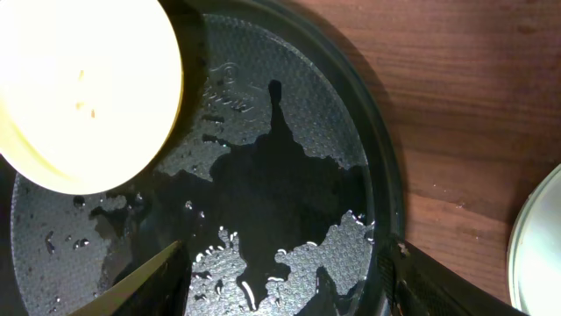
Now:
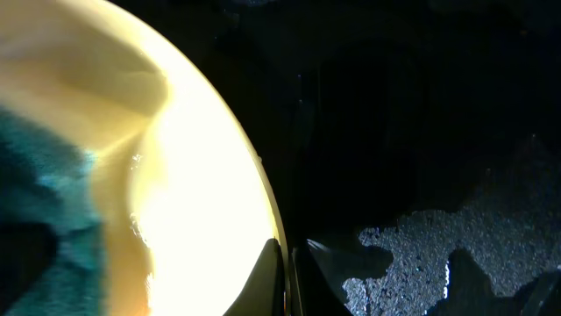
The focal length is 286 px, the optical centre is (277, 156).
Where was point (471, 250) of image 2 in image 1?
[327, 267]
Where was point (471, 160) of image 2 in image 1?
[324, 220]
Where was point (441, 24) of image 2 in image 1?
[310, 159]
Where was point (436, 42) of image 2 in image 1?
[308, 166]
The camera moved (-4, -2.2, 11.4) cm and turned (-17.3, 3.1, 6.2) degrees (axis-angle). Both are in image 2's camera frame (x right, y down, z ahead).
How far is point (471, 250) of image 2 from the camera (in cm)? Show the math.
Same point in image 1: (327, 267)
Lens distortion: small
Corrected for the turn = (327, 267) rotated by (17.3, -3.1, -6.2) degrees = (315, 171)
Parallax in x = 315 - 471 = -156 px
Pixels from centre = 315 - 277 = 38 px
Depth = (focal length * move right - pixels from centre * move ahead) / parallax = (286 * (-4) - 38 * 11.4) / (-156) = (-1144 - 433.2) / (-156) = -1577.2 / (-156) = 10.1 cm
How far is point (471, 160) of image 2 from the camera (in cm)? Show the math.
Same point in image 1: (324, 220)
Lens distortion: small
Corrected for the turn = (324, 220) rotated by (17.3, -3.1, -6.2) degrees = (309, 128)
Parallax in x = 309 - 471 = -162 px
Pixels from centre = 309 - 277 = 32 px
Depth = (focal length * move right - pixels from centre * move ahead) / parallax = (286 * (-4) - 32 * 11.4) / (-162) = (-1144 - 364.8) / (-162) = -1508.8 / (-162) = 9.3 cm
